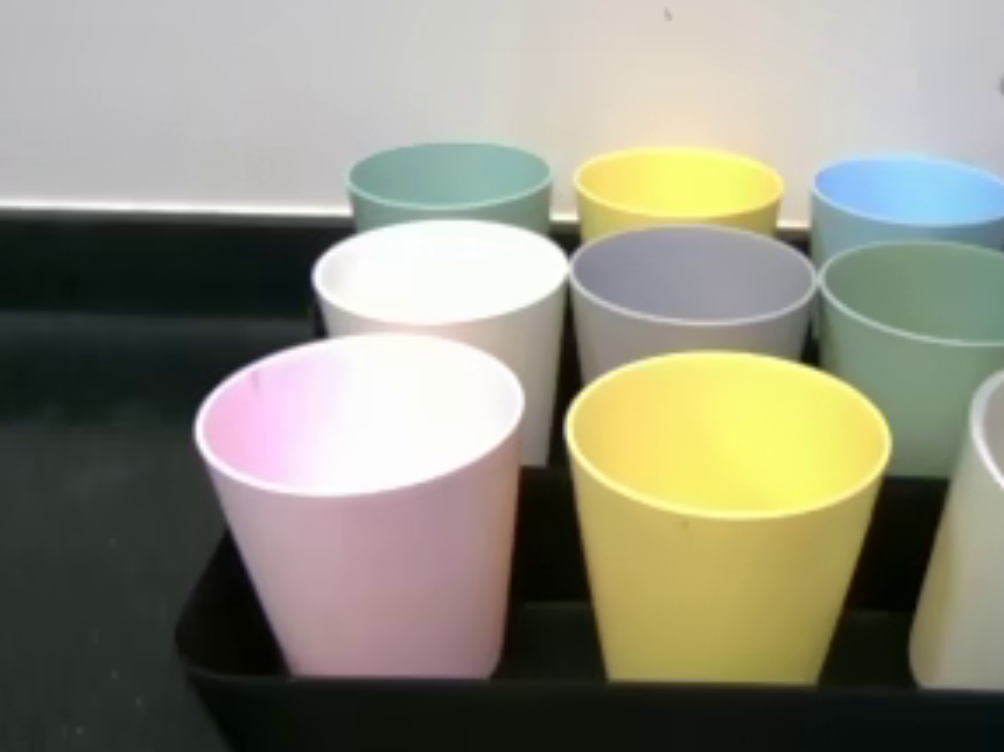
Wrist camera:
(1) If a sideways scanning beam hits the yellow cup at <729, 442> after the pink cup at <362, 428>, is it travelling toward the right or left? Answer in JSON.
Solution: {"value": "right"}
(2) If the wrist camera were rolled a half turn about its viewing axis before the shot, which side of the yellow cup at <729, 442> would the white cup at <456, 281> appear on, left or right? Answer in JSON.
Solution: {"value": "right"}
